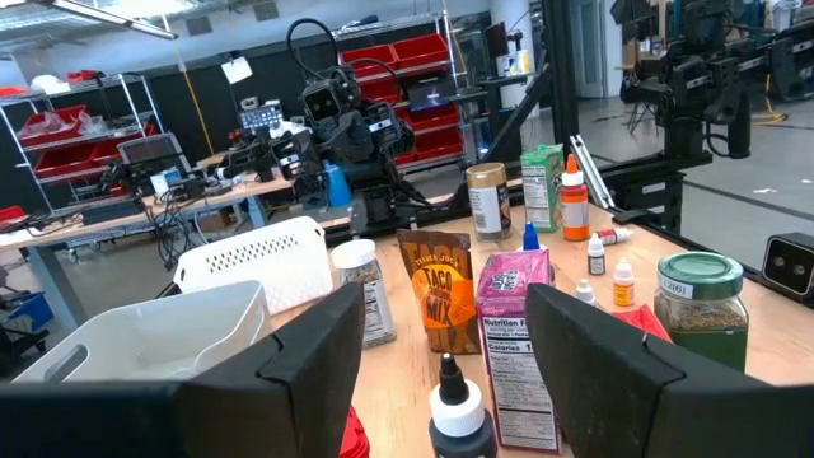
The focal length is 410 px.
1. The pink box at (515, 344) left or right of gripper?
right
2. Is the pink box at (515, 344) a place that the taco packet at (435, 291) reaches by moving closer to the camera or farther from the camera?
closer
